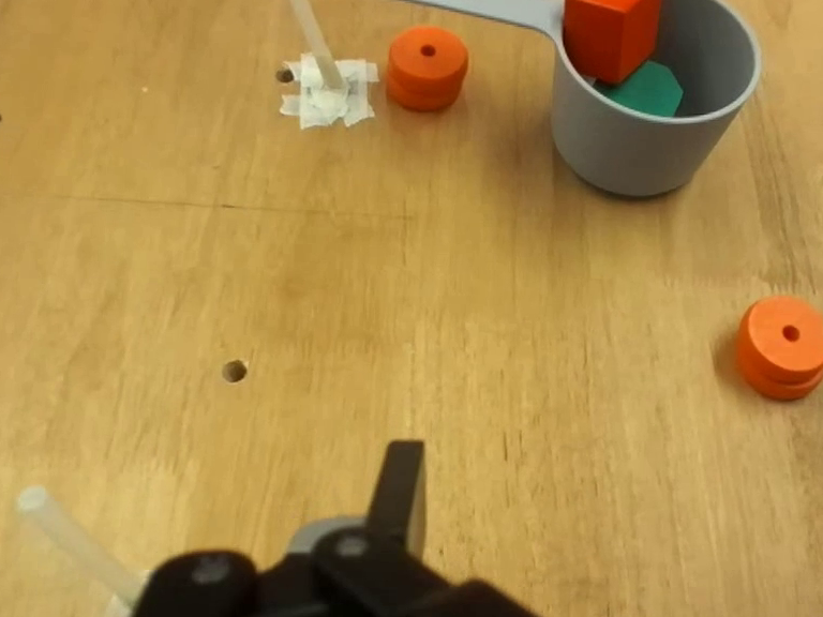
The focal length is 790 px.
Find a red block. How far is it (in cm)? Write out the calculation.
Position in the image: (628, 28)
Edge pixels: (564, 35), (656, 35)
Size in the image = 656 − 564 = 92 px
True size ≈ 3.9 cm
Depth = focal length × true size ÷ size in the image = 790 × 3.9 ÷ 92 = 33.5 cm
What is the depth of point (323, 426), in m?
0.30
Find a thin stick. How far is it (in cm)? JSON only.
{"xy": [38, 505], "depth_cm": 18.6}
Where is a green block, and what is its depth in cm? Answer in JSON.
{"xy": [647, 92], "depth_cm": 33.9}
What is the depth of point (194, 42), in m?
0.38
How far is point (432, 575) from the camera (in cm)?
10.8
